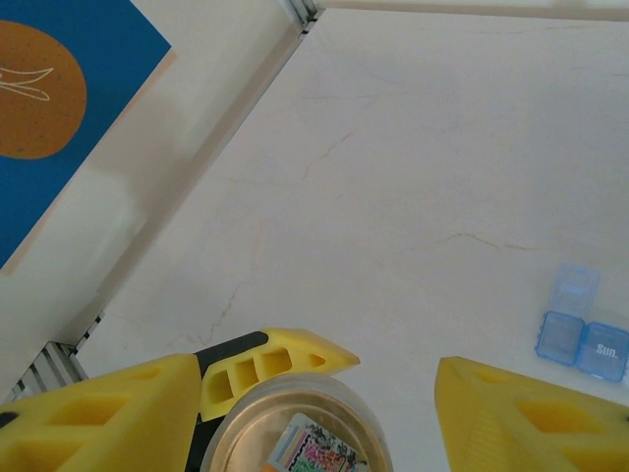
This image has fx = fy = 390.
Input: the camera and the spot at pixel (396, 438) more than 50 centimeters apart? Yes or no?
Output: No.
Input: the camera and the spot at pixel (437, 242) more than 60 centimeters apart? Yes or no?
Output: No.
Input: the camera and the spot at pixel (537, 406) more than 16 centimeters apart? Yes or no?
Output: No.
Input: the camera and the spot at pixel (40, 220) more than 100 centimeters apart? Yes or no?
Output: No.
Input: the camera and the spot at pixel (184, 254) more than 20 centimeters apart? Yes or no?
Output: Yes.
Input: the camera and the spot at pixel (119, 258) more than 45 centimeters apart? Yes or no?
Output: Yes.
